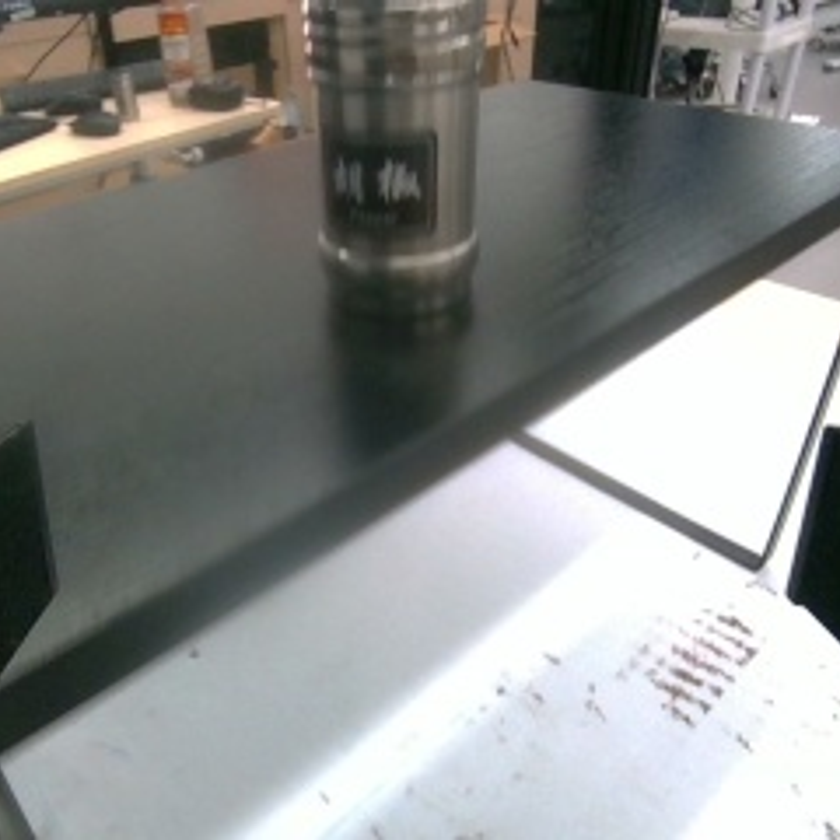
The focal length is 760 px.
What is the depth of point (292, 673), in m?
0.368
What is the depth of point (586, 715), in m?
0.341
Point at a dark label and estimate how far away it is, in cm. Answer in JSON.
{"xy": [376, 169], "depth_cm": 17.3}
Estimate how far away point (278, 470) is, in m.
0.147
